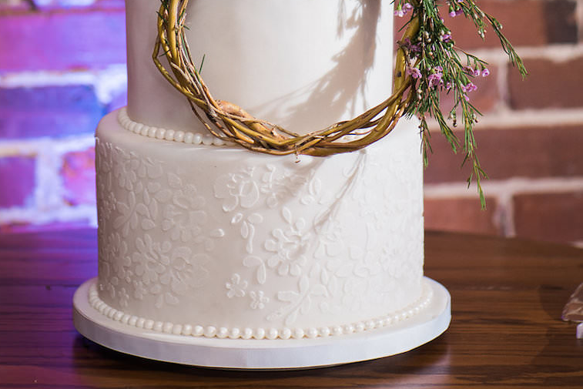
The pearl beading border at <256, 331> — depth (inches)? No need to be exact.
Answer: Estimated at 55 inches.
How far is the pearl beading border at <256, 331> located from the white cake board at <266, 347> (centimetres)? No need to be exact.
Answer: Straight line: 2 centimetres.
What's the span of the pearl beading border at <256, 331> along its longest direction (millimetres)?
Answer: That's around 254 millimetres.
